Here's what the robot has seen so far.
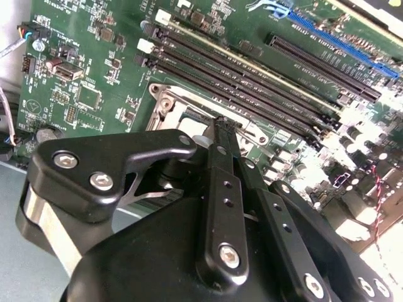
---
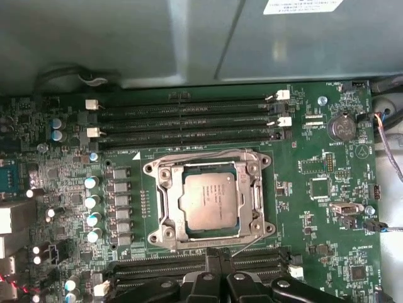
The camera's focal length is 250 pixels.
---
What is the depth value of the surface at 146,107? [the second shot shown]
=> 0.197 m
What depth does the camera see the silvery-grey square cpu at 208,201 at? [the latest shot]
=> 0.193 m
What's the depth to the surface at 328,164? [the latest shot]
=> 0.208 m
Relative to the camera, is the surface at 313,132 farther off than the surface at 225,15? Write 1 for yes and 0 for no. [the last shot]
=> 1
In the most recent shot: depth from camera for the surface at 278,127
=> 0.195 m
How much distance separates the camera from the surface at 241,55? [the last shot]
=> 0.149 m
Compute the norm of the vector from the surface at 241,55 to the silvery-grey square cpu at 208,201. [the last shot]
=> 0.107 m
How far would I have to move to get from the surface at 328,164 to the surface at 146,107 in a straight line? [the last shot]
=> 0.157 m
